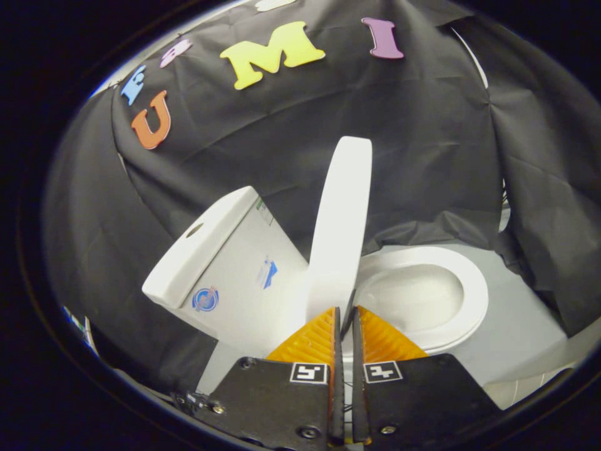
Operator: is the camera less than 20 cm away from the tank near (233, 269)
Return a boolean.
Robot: false
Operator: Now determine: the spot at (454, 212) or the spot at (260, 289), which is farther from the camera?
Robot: the spot at (454, 212)
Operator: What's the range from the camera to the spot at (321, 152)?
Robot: 85.9 cm
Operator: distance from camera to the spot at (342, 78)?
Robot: 58.6 cm
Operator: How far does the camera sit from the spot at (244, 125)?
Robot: 77.3 cm
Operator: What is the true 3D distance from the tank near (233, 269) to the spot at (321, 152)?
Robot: 71.2 cm
